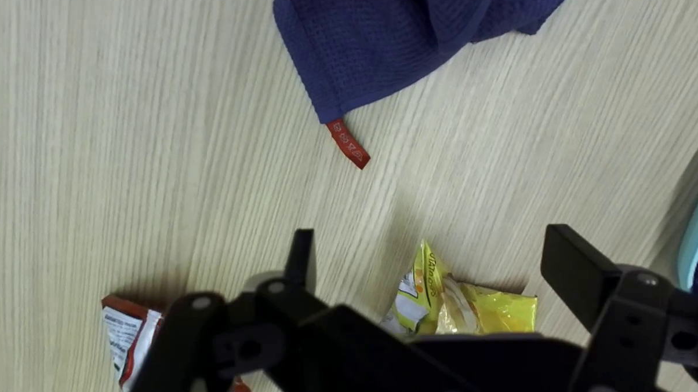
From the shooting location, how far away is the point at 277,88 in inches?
11.70

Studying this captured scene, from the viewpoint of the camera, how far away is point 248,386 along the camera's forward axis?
39.1 cm

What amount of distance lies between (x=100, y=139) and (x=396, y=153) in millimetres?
217

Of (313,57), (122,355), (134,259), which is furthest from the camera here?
(134,259)

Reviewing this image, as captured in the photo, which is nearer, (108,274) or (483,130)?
(483,130)

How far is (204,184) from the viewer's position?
322 millimetres

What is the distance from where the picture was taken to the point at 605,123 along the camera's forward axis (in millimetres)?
302

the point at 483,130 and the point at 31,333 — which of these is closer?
the point at 483,130

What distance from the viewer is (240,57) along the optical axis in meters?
0.291

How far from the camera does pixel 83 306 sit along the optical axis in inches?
14.23

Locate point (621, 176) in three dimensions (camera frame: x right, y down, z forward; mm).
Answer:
(202, -15, 316)

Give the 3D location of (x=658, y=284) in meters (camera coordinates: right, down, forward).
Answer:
(0.082, 0.023, 0.113)

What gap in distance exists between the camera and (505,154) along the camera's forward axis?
311 millimetres

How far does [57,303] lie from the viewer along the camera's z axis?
1.184ft

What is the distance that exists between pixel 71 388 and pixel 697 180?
1.823ft

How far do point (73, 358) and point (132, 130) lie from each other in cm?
22.6

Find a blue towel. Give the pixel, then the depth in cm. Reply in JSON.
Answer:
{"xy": [381, 50], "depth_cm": 27.9}

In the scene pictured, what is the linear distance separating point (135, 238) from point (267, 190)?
0.379 feet
